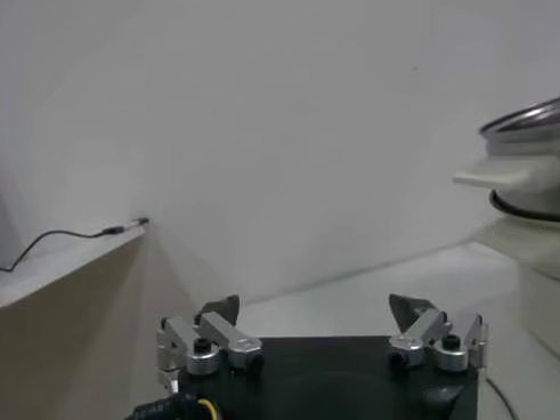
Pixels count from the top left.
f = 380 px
Distance, point 107,154 to point 197,19?
A: 608mm
B: 294mm
C: 142mm
D: 1258mm
Answer: B
How far does point 119,339 lie from the point of view of this shot?
A: 785mm
B: 1653mm
Answer: A
depth of point 181,121
A: 2720mm
B: 1367mm
C: 687mm
Answer: C
